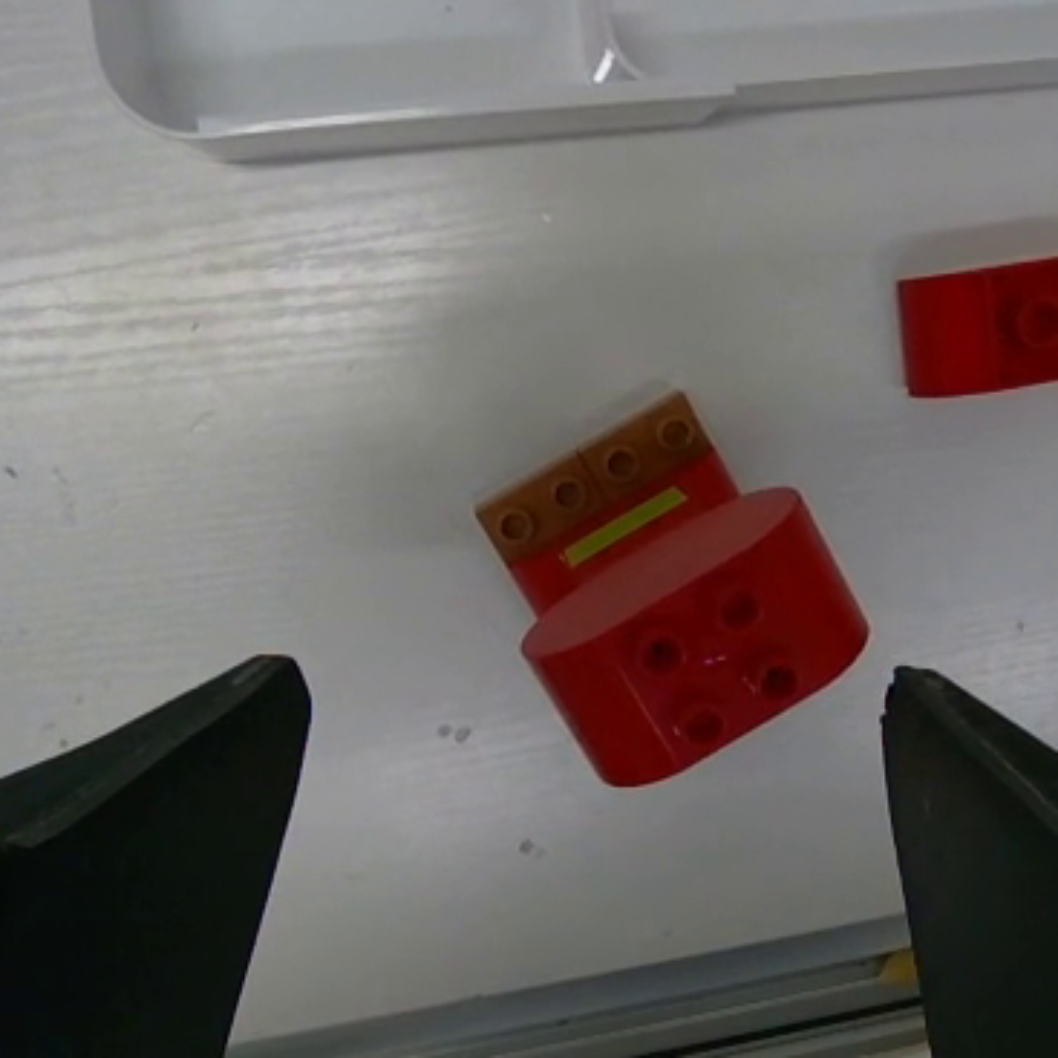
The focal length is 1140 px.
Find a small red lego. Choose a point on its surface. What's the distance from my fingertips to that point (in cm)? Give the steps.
Where the fingertips would meet: pixel (579, 687), depth ≈ 14.9 cm
Small red lego: pixel (1024, 321), depth ≈ 29.5 cm
Forward = object depth − fingertip depth = 29.5 − 14.9 = 14.6 cm
Right of the fingertips ≈ 11.0 cm
Down from the fingertips ≈ -7.9 cm
Distance = √(forward² + right² + down²) = √(14.6² + 11.0² + (-7.9)²) = 19.9 cm
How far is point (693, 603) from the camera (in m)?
0.21
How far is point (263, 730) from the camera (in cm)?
13.4
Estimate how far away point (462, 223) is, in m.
0.29
